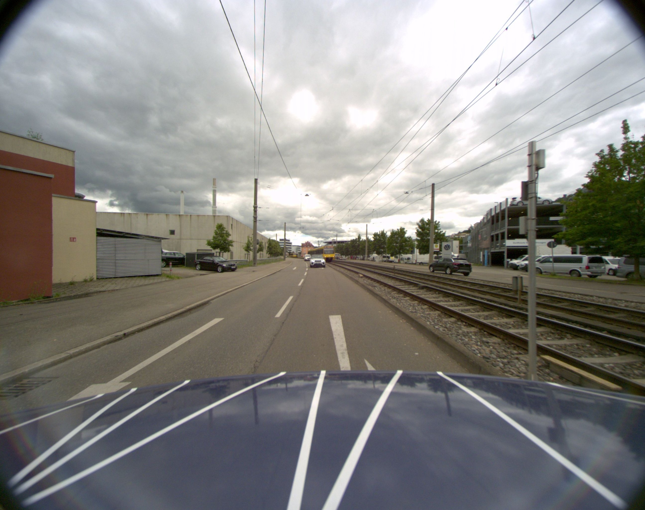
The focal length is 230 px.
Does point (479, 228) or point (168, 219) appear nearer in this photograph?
point (168, 219)

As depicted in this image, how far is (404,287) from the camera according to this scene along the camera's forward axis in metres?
11.5

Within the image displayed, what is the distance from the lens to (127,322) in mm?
5843

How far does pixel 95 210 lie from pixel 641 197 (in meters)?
29.4

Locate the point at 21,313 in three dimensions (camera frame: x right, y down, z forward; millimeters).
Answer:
(-8199, 1527, 6149)

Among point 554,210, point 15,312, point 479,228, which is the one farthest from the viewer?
point 479,228

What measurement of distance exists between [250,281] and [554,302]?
14517 millimetres

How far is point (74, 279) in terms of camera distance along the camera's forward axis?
1032cm

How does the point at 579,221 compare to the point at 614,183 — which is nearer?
the point at 614,183

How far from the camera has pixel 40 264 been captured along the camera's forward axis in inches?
285

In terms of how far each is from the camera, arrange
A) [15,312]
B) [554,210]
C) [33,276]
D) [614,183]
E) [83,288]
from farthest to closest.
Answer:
[554,210]
[614,183]
[83,288]
[33,276]
[15,312]

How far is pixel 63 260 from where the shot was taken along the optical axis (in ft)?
33.0

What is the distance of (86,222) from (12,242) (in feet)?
14.5

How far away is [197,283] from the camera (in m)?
13.0

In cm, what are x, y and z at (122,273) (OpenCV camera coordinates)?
(-1059, 83, 1190)

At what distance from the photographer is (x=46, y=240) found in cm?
733

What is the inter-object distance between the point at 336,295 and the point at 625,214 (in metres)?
18.4

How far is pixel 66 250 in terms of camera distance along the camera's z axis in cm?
1011

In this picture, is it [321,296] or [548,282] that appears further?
[548,282]

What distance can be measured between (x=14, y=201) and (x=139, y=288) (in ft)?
16.3

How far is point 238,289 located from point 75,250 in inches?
290

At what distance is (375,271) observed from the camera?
2132 cm

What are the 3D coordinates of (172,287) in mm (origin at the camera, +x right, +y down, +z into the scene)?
(-7550, 1483, 11283)
